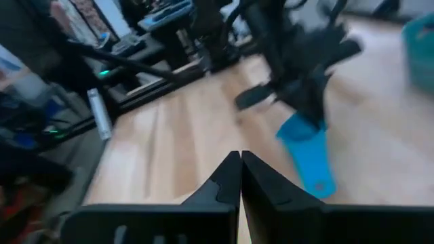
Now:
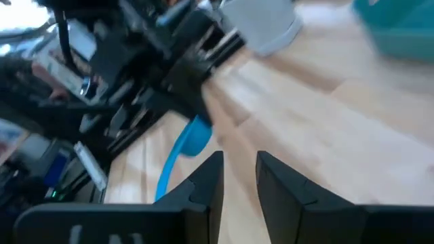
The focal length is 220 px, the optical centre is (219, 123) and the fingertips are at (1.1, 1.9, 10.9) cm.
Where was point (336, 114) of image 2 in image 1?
[359, 124]
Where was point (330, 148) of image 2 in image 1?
[350, 154]
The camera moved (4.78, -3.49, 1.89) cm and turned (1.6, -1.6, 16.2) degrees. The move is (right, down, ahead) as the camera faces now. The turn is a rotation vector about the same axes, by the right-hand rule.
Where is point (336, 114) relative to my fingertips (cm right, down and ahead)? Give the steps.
In image 1: (359, 124)
Lens distortion: small
Without the rotation = (359, 124) rotated by (-1.6, 1.6, -16.2) degrees = (363, 90)
Disparity in x = 363 − 336 = 27 px
Pixels from centre = 363 − 219 = 144 px
Depth = (focal length × move right − pixels from centre × move ahead) ÷ disparity = (220 × 4.78 − 144 × 1.89) ÷ 27 = (1051.6 − 272.16) ÷ 27 = 779.44 ÷ 27 = 28.9 cm
Right of the camera ≈ 15.6 cm
Down from the camera ≈ -1.1 cm
From the fingertips = (right, down, depth) − fingertips = (15.6, -1.1, 28.9) − (1.1, 1.9, 10.9) = (14.5, -3.0, 18.0) cm
Is that point where the fingertips would close? no
